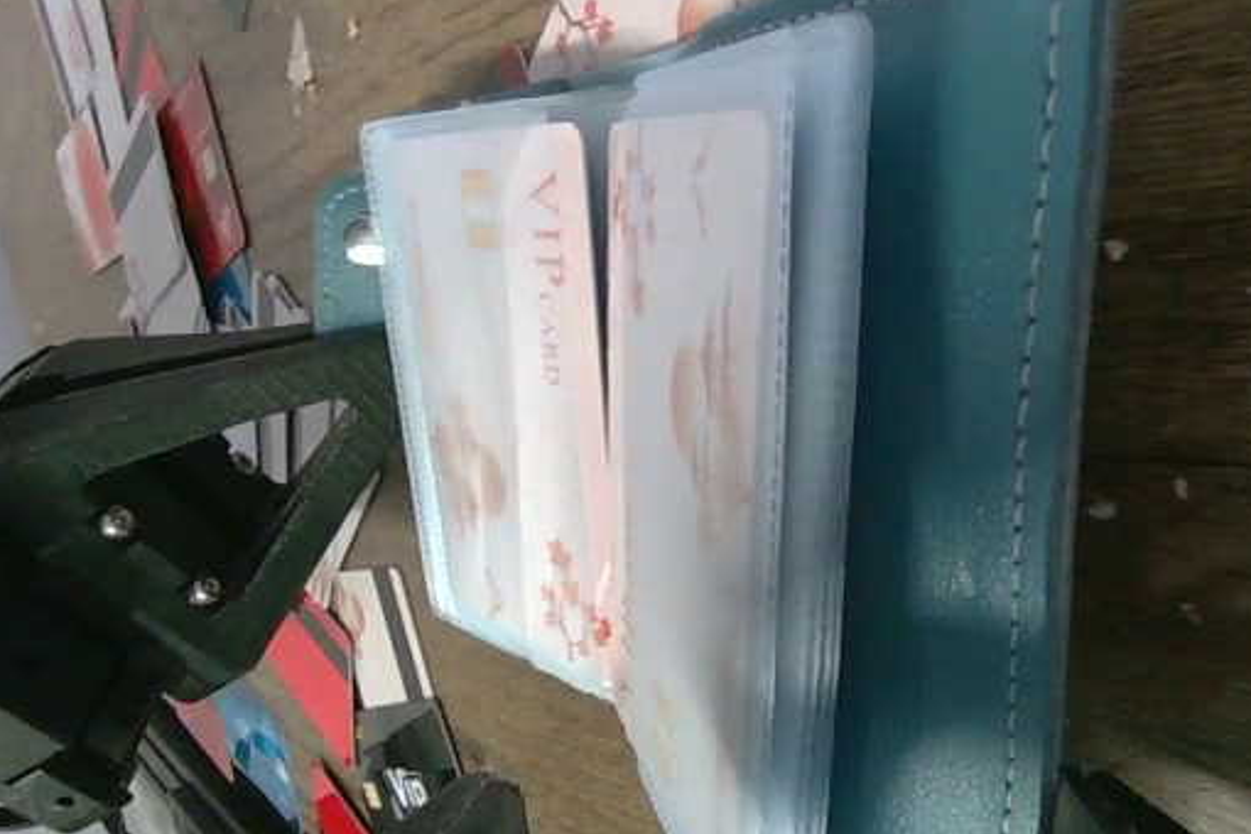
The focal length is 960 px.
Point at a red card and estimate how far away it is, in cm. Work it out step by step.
Position in the image: (190, 128)
Edges: (177, 88), (224, 266)
Size in pixels = √((224 - 177)² + (266 - 88)²) = 184 px
Physical size ≈ 5.4 cm
Depth = focal length · physical size / size in pixels = 960 · 5.4 / 184 = 28.2 cm
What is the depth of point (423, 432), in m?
0.174
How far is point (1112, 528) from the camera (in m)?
0.103
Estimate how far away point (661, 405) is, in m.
0.108
